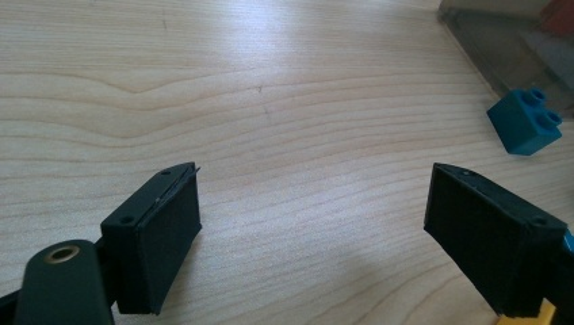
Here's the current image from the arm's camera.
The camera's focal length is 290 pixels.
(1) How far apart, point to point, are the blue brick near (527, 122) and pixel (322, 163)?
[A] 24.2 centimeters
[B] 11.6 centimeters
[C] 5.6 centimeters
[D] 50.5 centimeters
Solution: [B] 11.6 centimeters
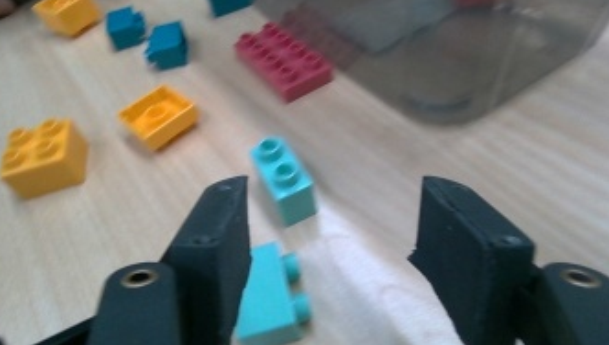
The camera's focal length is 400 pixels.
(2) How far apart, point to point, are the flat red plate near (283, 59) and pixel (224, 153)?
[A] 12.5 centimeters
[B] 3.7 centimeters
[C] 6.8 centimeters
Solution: [C] 6.8 centimeters
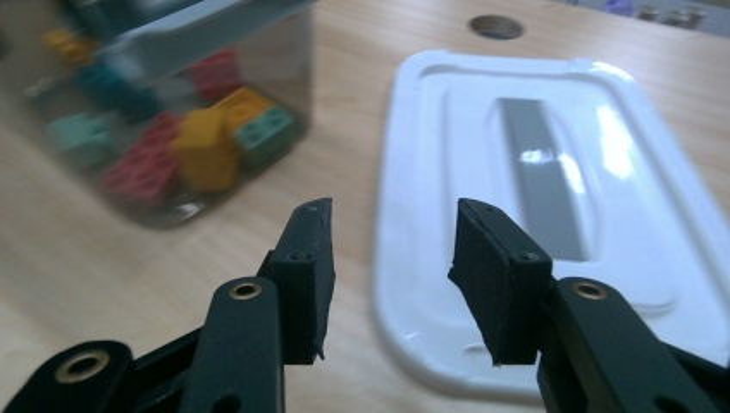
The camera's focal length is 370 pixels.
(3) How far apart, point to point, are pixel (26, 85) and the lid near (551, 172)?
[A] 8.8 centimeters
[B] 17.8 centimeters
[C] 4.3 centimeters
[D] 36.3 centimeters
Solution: [D] 36.3 centimeters
